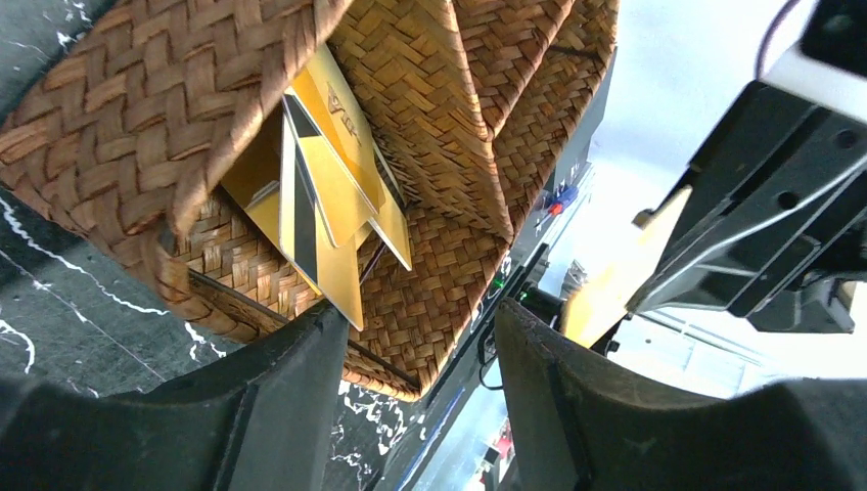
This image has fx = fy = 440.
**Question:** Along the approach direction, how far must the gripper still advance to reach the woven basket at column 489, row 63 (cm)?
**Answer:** 11.2 cm

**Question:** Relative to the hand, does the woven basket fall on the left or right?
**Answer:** right

